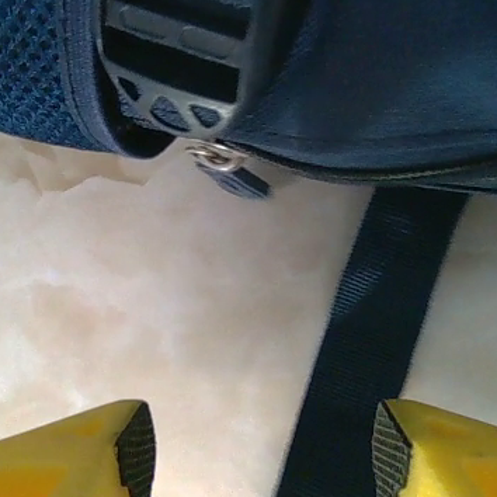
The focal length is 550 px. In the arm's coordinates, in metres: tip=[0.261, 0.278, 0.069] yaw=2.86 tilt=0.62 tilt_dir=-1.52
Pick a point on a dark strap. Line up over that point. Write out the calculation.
Dark strap: at (374, 313)
Spot straight below the gripper: (312, 376)
Error right in the picture: about 0.017 m
Error up in the picture: about 0.017 m
Picture right, in the arm's axes = (cos(yaw), sin(yaw)) = (cos(2.86), sin(2.86)) = (-0.961, 0.278)
Picture up, in the arm's axes = (-sin(yaw), cos(yaw)) = (-0.278, -0.961)
Move = error right * picture right + error up * picture up = 0.017 * (-0.961, 0.278) + 0.017 * (-0.278, -0.961) = (-0.021, -0.012) m
Goal = tip + move = (0.261, 0.278) + (-0.021, -0.012) = (0.240, 0.266) m
Distance to move = sqrt((-0.021)^2 + (-0.012)^2) = 0.024 m
Lined up before the move (within 0.02 m)? 0.024 >= 0.02, so no
